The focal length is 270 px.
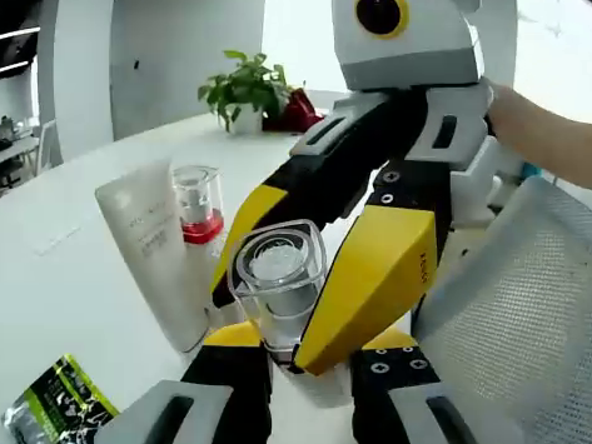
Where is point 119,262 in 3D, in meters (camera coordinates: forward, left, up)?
(0.331, 0.264, -0.064)

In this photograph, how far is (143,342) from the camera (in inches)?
8.98

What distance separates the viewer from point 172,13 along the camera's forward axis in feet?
6.663

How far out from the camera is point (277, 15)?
6.224ft

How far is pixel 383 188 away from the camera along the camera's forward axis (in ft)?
0.253

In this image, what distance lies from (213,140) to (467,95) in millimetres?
952

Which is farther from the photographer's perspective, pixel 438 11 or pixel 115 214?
pixel 115 214

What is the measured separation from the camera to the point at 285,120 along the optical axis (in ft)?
3.404

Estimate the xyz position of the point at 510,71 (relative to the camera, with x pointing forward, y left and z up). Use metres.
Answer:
(1.408, -1.799, 1.234)

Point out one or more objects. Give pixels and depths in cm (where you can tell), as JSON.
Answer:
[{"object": "white table", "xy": [16, 278]}, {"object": "potted plant", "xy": [242, 91], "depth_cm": 86.9}, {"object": "clear square cap", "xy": [277, 272]}, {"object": "white tube", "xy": [148, 247], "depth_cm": 14.5}]

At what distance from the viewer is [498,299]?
0.173 metres

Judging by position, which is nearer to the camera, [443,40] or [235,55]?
[443,40]

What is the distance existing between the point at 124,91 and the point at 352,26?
3731mm

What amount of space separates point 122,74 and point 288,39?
228.2cm

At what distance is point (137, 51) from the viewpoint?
2323 mm

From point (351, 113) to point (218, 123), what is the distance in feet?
4.223

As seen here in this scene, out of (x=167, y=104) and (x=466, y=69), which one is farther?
(x=167, y=104)

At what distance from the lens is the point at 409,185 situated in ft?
0.241
